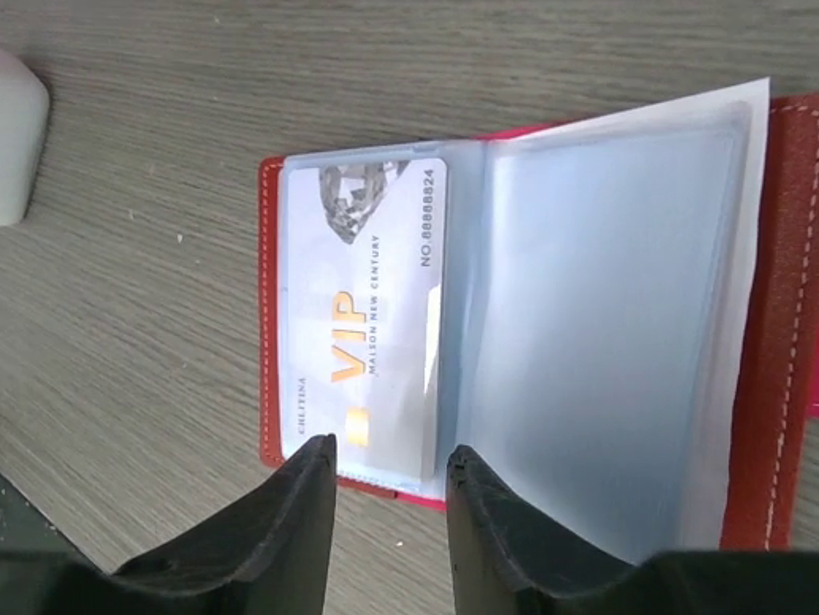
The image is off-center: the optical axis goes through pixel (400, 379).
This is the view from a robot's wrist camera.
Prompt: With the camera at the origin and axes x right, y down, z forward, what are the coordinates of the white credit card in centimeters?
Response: (-1.0, -4.3, 17.1)

